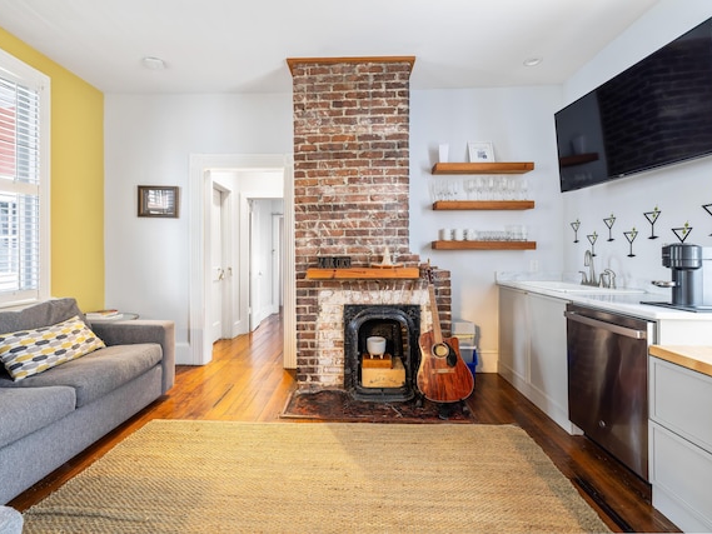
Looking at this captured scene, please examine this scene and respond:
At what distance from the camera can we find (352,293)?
310cm

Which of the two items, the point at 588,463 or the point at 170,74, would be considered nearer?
the point at 588,463

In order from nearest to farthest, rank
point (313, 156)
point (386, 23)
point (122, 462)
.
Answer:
point (122, 462), point (386, 23), point (313, 156)

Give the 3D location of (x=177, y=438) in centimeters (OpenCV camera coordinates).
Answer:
(-108, 103, 230)

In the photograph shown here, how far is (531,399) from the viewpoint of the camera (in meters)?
3.01

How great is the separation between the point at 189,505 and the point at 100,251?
296cm

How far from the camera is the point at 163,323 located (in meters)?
2.96

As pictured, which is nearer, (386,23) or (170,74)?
(386,23)

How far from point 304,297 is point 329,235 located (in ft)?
1.78

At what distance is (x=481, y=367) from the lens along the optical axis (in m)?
3.78

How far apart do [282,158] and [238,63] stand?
88cm

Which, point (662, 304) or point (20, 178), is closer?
point (662, 304)

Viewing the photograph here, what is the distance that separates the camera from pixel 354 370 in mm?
3029

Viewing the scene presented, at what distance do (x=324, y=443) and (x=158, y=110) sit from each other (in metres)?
3.49

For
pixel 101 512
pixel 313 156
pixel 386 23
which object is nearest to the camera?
pixel 101 512

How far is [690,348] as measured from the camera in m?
1.73

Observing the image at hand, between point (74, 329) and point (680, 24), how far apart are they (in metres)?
4.27

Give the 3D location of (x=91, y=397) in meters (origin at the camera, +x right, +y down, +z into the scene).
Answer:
(-1.48, 0.73, 2.11)

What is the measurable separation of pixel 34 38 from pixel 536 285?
4.23 meters

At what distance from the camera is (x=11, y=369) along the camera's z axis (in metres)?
2.09

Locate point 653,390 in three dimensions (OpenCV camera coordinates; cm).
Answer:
(135, 56, 181)

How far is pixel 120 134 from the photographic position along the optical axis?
3.77 metres

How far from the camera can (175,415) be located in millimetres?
2651
